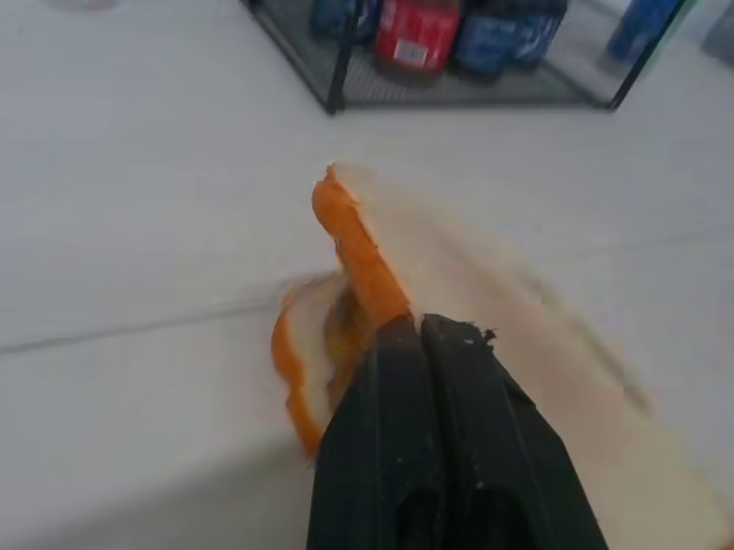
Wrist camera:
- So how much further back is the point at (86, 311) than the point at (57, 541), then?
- Estimated 4.8 centimeters.
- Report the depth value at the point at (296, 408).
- 14.9 centimeters from the camera.
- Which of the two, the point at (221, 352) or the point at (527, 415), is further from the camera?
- The point at (221, 352).
